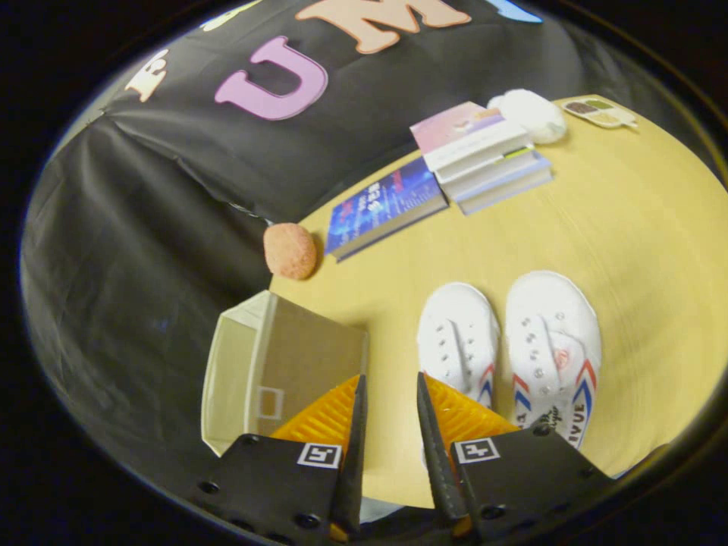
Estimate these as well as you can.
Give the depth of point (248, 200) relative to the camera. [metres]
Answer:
About 0.860 m
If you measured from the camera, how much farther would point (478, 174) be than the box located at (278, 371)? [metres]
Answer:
About 0.077 m
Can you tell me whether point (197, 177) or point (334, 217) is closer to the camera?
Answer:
Point (334, 217)
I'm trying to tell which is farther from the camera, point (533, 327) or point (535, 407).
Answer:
Point (533, 327)
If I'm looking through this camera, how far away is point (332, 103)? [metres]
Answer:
About 0.546 m
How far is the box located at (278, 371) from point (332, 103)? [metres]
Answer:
About 0.740 m
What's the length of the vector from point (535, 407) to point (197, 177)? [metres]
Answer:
About 1.127 m
